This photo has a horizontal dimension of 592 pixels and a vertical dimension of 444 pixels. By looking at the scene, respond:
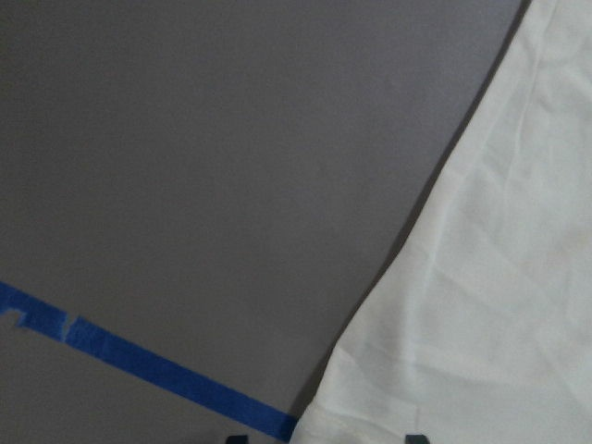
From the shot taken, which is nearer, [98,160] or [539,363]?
[98,160]

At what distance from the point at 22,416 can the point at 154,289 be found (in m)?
0.06

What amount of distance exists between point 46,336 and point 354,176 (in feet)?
0.40

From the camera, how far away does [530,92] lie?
175 millimetres

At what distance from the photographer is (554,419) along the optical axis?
0.611 feet

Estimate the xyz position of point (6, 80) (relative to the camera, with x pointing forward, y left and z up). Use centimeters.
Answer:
(14.1, 9.6, 4.7)

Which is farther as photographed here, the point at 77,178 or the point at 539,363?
the point at 539,363

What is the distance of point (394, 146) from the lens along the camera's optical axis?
16.6cm

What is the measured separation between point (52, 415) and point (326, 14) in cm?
17.2

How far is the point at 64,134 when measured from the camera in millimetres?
145

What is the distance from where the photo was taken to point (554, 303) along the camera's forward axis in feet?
0.60

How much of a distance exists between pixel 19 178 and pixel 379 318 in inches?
5.44

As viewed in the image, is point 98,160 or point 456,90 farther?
point 456,90

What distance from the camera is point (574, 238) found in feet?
0.60

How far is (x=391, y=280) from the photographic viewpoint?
0.17m

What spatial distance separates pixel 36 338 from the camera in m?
0.15

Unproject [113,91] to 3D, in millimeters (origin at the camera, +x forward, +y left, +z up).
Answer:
(147, 63, 46)

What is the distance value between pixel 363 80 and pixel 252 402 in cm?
12.8

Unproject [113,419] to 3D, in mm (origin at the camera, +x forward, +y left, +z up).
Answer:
(152, 65, -69)

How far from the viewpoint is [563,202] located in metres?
0.18
